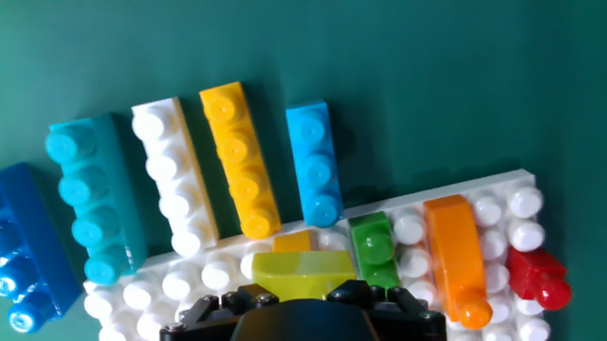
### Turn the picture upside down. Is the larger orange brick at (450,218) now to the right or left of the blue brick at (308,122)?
left

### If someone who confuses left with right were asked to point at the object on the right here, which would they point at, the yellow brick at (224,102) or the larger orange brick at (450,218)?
the yellow brick

